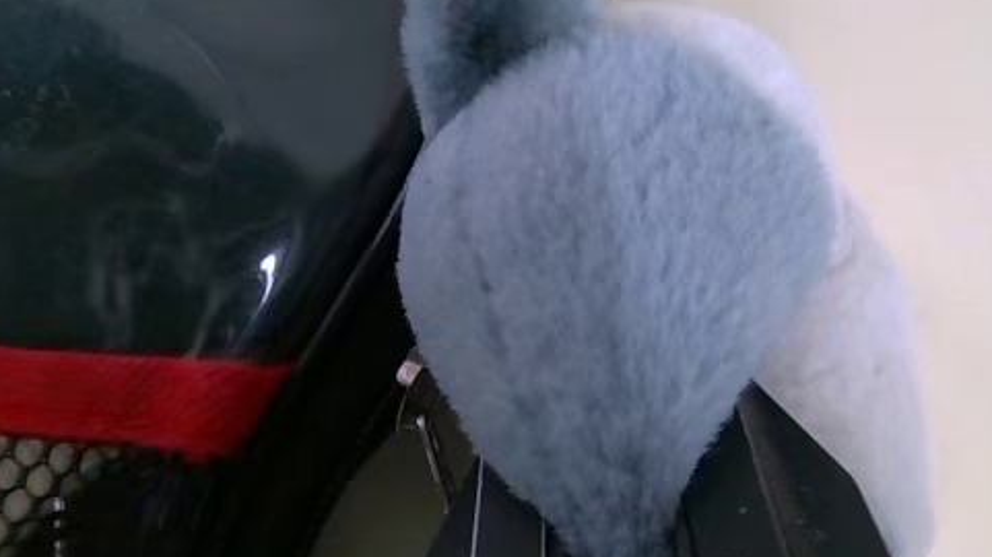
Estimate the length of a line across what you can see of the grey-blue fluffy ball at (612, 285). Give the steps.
Actual size ≈ 3.8 cm
Edges: (434, 374), (835, 176)
Size in pixels = √((835 - 434)² + (374 - 176)²) = 447 px
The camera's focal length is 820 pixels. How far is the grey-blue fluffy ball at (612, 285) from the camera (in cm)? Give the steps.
Distance from the camera = focal length · actual size / size in pixels = 820 · 3.8 / 447 = 7.0 cm
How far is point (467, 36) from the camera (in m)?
0.072
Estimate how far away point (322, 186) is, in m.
0.099
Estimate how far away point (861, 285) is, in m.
0.090
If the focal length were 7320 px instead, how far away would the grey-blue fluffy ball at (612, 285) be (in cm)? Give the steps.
Distance from the camera = focal length · actual size / size in pixels = 7320 · 3.8 / 447 = 62.2 cm
